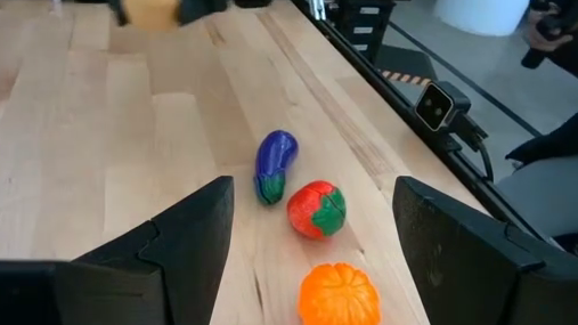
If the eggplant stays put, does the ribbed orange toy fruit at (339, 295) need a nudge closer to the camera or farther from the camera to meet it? Farther
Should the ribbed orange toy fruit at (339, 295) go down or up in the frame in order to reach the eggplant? Up
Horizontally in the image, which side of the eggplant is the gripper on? Right
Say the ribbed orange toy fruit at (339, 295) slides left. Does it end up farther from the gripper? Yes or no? No
